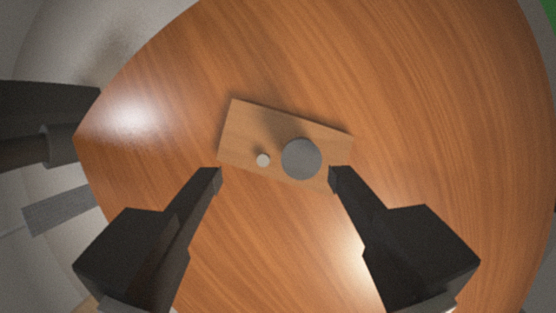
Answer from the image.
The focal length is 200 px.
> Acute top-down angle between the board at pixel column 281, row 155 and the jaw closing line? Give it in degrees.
18°
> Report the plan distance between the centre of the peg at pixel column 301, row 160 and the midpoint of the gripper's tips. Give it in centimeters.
1.7 centimeters
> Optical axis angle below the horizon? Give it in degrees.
80°
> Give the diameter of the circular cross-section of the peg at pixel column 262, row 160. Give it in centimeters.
1.1 centimeters
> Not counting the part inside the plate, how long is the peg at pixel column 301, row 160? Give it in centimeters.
3.3 centimeters
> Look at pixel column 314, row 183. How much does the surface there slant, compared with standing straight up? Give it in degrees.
90°
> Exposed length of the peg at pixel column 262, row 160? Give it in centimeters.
0.8 centimeters
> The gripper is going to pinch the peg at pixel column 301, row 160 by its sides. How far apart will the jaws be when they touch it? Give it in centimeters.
2.9 centimeters
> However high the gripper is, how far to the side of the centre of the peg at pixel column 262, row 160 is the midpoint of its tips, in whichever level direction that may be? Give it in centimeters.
1.5 centimeters
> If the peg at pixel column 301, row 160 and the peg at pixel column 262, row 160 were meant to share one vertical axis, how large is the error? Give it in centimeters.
3.1 centimeters
